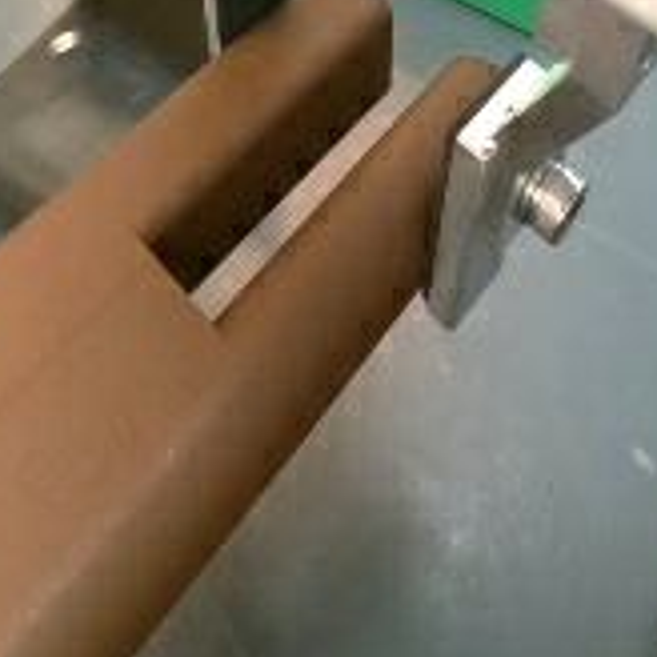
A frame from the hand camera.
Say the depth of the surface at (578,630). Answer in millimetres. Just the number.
192
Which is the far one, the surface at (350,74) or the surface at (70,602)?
surface at (350,74)
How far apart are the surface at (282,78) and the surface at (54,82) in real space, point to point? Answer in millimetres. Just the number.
194
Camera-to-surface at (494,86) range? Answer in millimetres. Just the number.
114
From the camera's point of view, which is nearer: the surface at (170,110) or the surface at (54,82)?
surface at (170,110)
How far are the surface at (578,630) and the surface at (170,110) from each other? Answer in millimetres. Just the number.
163
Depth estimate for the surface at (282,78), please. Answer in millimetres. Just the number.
146
